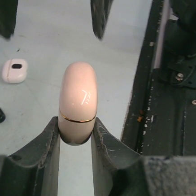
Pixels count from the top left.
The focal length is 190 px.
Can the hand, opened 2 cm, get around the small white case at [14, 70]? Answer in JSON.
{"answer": false}
